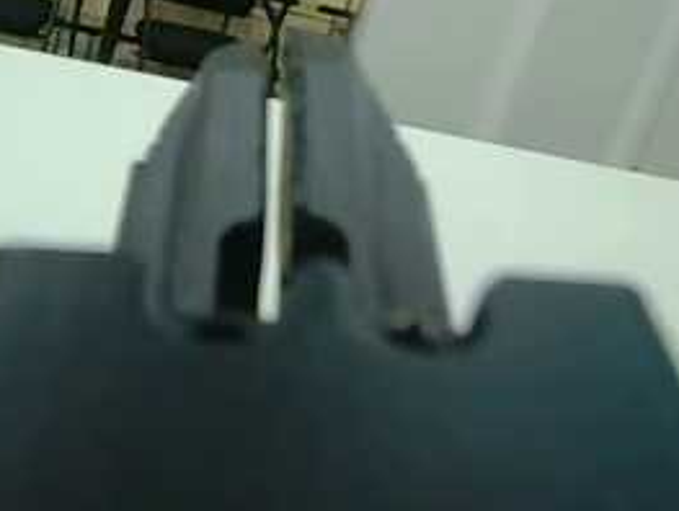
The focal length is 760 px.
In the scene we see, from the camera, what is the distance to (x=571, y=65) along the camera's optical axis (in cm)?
288.3

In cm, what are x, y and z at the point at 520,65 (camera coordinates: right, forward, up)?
(67.7, 285.3, 71.0)

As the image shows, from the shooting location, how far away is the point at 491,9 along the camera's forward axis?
108.17 inches

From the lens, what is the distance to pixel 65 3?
238.7 centimetres

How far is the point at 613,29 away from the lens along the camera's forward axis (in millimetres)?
2857

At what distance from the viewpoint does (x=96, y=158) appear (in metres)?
0.434

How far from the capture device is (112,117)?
0.509 meters

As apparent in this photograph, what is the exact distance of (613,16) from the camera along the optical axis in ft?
9.304

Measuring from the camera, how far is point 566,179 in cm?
74.0

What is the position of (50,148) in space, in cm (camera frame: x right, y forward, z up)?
(-16.7, 42.4, 6.1)

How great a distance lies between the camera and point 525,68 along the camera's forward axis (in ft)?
9.364

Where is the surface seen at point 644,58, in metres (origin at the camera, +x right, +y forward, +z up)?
(1.152, 2.931, 0.752)
